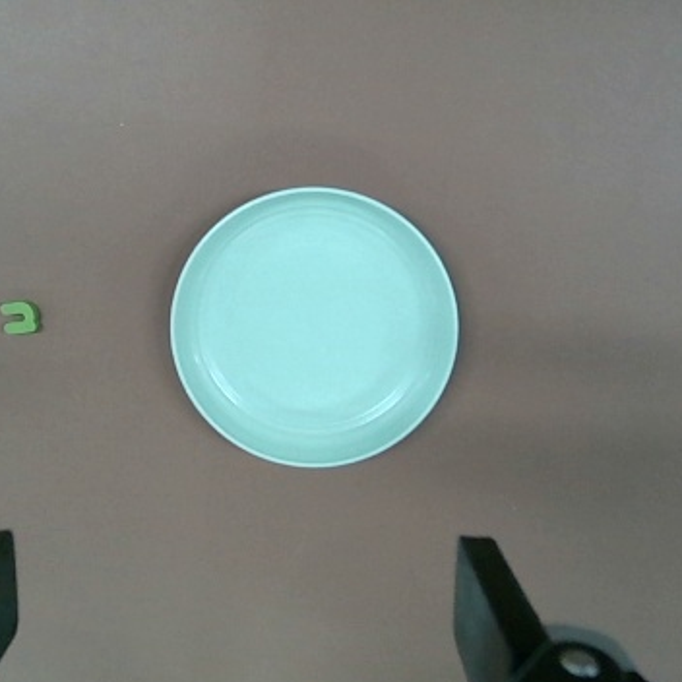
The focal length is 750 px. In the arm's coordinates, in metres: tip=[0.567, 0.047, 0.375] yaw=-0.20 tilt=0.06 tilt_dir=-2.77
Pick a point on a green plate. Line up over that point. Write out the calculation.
Green plate: at (316, 326)
Where the gripper would land: (298, 286)
Offset right in the image ≈ 0.012 m
Offset up in the image ≈ -0.029 m
Image right, in the arm's axes = (cos(yaw), sin(yaw)) = (cos(-0.20), sin(-0.20)) = (0.980, -0.199)
Image up, in the arm's axes = (-sin(yaw), cos(yaw)) = (0.199, 0.980)
Move = offset right · image right + offset up · image up = 0.012 · (0.980, -0.199) + (-0.029) · (0.199, 0.980) = (0.006, -0.031) m
New position = tip + move = (0.567, 0.047) + (0.006, -0.031) = (0.573, 0.016) m
Length of the move = √(0.006² + (-0.031)²) = 0.032 m
Already lined up (within 0.02 m)? 0.032 ≥ 0.02, so no
